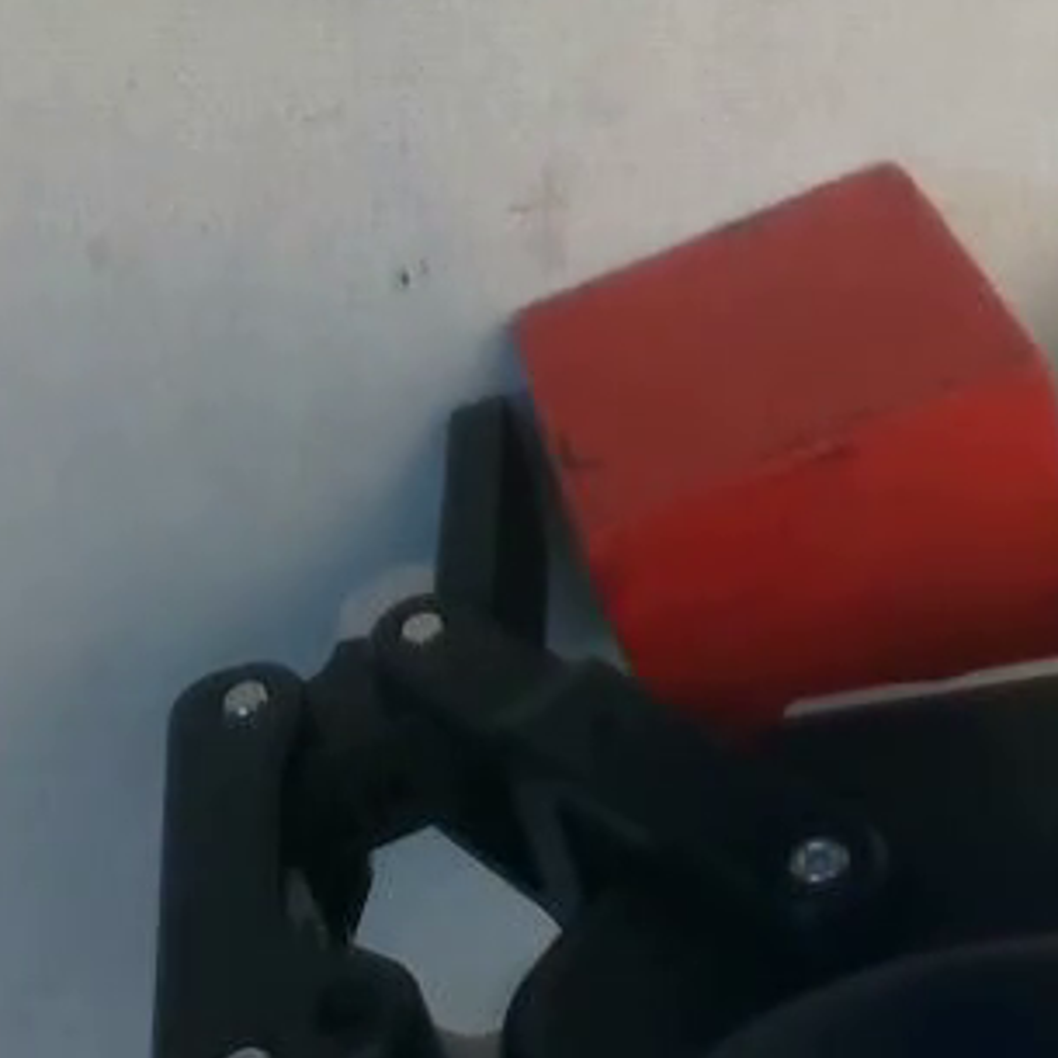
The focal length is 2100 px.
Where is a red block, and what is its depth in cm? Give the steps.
Position in the image: (816, 442)
Endpoints: (565, 512), (1057, 392)
Size in the image = √((1057 − 565)² + (512 − 392)²) = 506 px
Real size ≈ 4.8 cm
Distance = focal length × real size / size in the image = 2100 × 4.8 / 506 = 19.9 cm
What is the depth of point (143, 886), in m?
0.28
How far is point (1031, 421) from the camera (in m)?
0.20
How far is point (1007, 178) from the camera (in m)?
0.24
